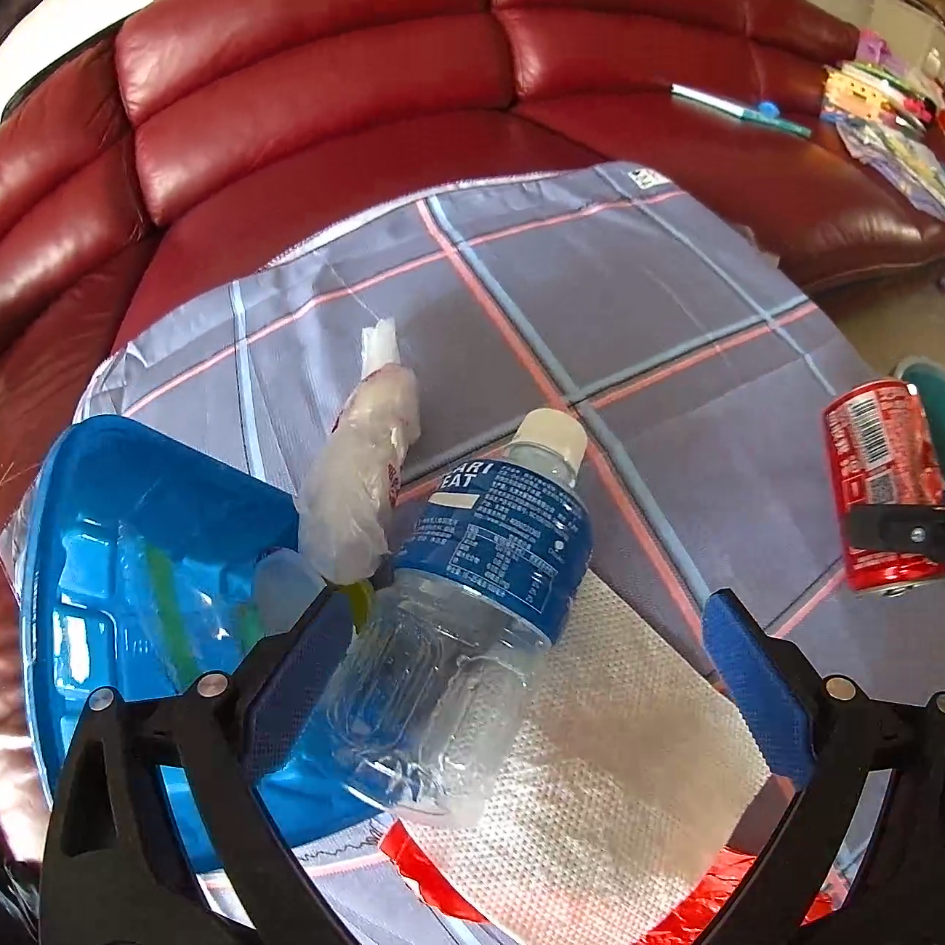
Judging by the image, how wide do you think the blue label is? Answer: 5.7 centimeters.
Distance of the blue label at (x=496, y=533) relative to the white paper towel at (x=610, y=764)? Answer: 10.1 centimeters.
Quick one: depth of the white paper towel? Answer: 14.2 centimeters.
